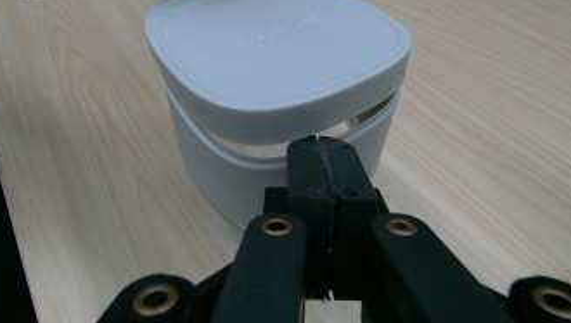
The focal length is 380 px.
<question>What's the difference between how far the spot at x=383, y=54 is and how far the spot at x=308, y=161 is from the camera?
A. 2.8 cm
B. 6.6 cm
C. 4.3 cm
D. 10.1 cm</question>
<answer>A.</answer>
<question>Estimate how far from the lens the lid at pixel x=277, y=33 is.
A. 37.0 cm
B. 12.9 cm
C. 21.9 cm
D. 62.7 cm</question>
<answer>B.</answer>
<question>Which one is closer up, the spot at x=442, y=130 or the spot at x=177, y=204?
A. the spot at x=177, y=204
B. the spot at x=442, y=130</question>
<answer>A.</answer>
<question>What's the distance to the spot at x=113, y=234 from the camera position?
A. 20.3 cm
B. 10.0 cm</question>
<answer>A.</answer>
